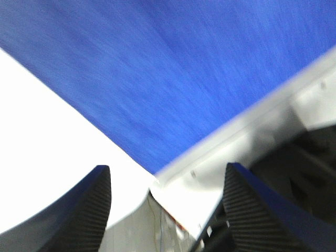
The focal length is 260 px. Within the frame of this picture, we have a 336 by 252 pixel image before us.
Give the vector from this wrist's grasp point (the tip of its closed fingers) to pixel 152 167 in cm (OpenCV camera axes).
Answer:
(-1.5, 2.2, 14.5)

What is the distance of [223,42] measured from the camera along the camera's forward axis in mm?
218

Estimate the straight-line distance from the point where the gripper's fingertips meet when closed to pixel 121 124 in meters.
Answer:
0.123

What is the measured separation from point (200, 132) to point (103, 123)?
9.4 cm

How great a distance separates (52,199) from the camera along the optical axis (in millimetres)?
259

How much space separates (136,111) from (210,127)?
3.01 inches

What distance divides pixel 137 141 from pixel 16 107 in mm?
105

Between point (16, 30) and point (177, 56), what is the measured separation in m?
0.118

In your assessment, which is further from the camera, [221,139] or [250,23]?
[221,139]

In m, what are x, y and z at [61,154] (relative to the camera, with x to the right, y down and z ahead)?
(-0.096, 0.036, 0.237)

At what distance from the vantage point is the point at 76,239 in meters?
0.077

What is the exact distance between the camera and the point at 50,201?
0.853ft

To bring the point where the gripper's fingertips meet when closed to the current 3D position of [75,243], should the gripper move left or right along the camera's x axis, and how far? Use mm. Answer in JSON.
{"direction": "left", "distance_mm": 27}

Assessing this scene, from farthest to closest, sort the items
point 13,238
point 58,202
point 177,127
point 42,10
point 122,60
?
point 177,127 → point 122,60 → point 42,10 → point 58,202 → point 13,238

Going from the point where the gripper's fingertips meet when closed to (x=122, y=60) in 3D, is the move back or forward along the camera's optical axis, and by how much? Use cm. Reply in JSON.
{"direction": "forward", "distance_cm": 8.6}

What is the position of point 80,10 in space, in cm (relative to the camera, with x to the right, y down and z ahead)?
(-6.0, -7.3, 18.3)

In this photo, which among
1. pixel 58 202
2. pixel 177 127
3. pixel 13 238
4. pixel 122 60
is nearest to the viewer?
pixel 13 238

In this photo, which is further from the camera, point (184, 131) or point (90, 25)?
point (184, 131)

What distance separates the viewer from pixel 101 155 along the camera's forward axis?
24.6 centimetres

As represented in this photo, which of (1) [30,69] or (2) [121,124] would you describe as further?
(2) [121,124]

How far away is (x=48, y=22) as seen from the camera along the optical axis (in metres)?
0.183

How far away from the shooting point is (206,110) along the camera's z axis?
0.806ft

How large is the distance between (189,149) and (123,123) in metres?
0.075

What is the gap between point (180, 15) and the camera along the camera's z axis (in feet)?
0.657

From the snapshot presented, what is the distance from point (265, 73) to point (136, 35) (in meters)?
0.123

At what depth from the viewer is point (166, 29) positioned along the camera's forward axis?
0.201 metres

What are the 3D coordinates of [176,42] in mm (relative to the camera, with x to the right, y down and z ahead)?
(8, -58, 209)
